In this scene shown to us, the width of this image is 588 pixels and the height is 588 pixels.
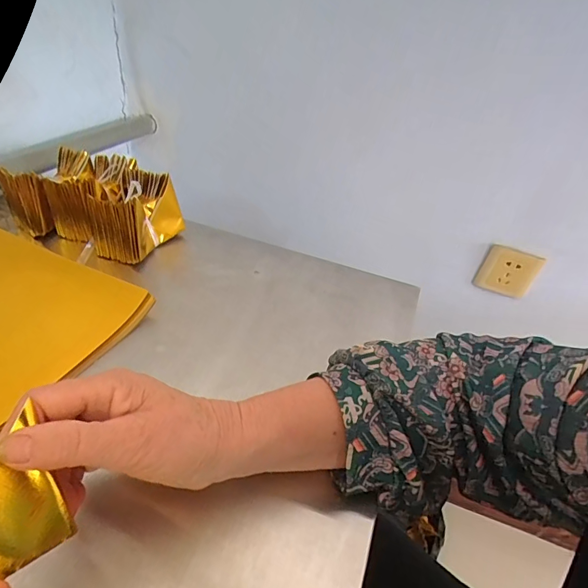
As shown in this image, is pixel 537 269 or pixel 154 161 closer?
pixel 537 269

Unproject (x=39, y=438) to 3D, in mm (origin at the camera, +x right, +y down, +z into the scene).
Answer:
(-123, 70, 195)

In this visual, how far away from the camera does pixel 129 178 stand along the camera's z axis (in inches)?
19.84

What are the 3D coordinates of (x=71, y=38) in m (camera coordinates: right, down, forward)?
(-0.341, -0.391, 0.634)

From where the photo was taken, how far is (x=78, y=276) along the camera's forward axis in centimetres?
40.7

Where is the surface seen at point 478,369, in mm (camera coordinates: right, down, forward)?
(139, 57, 314)

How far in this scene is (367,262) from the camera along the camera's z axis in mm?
863

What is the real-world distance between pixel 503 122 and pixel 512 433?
1.040 ft

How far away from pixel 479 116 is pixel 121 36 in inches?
24.18

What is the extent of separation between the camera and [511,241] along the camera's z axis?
0.74 meters

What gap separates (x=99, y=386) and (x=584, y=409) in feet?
0.93

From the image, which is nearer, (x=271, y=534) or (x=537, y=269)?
(x=271, y=534)

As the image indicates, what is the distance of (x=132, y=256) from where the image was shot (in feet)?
1.53

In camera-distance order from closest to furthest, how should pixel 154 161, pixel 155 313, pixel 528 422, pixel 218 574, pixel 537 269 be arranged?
pixel 218 574, pixel 528 422, pixel 155 313, pixel 537 269, pixel 154 161

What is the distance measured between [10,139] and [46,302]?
0.35 metres

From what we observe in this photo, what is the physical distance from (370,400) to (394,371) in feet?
0.10

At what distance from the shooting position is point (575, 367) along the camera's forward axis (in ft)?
0.87

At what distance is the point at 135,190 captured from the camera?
49.0 centimetres

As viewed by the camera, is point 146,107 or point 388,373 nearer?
point 388,373

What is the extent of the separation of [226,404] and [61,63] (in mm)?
647

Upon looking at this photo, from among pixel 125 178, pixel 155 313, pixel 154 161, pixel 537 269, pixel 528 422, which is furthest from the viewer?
pixel 154 161

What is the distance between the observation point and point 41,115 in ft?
2.08

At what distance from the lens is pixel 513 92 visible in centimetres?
36.6
